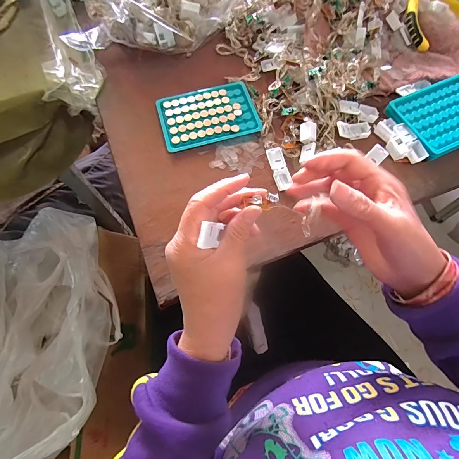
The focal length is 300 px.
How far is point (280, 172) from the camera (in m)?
0.37
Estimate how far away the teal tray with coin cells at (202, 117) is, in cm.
41.4
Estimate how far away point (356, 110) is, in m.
0.40
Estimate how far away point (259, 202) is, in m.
0.23
